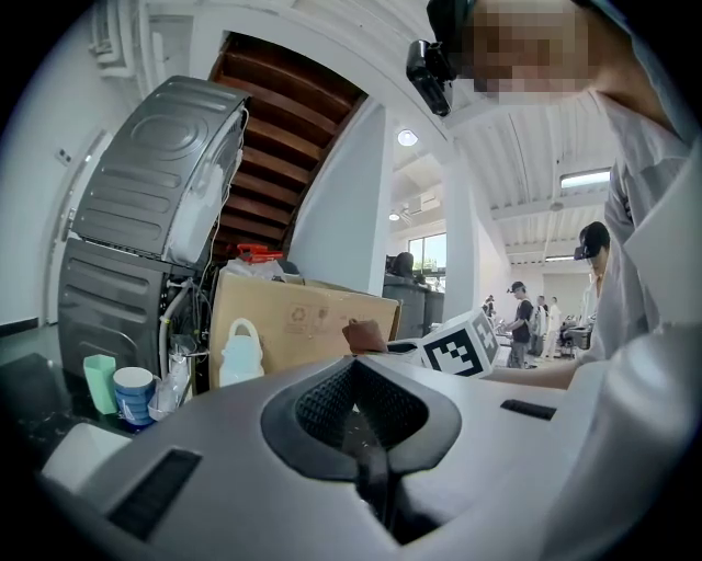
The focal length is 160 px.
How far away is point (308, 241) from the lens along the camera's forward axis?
5.477ft

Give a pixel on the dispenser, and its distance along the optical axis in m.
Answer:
(240, 354), 0.237 m

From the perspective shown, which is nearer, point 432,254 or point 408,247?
point 432,254

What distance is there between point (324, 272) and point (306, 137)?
1322 mm

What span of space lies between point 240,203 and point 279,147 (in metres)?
0.769

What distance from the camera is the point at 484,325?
0.534 ft

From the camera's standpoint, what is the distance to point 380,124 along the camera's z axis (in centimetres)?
100.8

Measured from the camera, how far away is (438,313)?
137.5 centimetres

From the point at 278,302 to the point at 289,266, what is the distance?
3.401ft

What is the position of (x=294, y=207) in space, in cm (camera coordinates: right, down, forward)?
(-67.3, -80.4, 177.8)

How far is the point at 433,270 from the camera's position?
2985 millimetres

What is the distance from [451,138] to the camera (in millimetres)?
1195

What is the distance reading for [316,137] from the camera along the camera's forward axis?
4.180 ft

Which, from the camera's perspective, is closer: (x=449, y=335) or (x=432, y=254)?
(x=449, y=335)

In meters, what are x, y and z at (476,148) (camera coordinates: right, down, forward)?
(1.428, -1.482, 1.342)

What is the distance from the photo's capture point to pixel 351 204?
108.2 centimetres

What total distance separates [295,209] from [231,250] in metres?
1.039

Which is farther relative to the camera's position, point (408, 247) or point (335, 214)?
point (408, 247)
